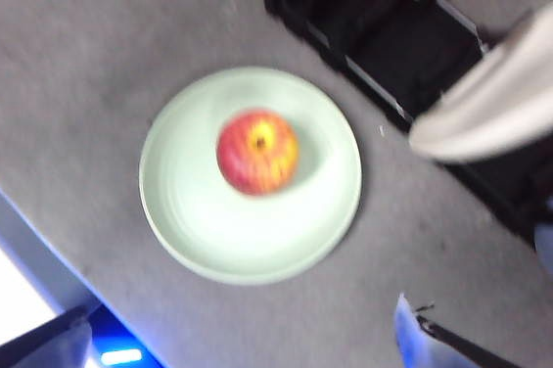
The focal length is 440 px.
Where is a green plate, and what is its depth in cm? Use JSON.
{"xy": [227, 235], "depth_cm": 41.2}
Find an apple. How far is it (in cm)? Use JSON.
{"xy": [257, 144], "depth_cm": 35.9}
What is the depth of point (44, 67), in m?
0.450
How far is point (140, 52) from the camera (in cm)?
44.5
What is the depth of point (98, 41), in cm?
45.0
